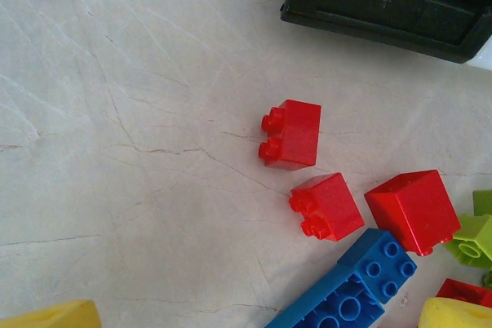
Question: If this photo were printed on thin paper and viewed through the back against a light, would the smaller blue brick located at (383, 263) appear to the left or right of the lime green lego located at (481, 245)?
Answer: right

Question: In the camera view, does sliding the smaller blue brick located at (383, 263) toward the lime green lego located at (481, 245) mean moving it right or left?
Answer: right

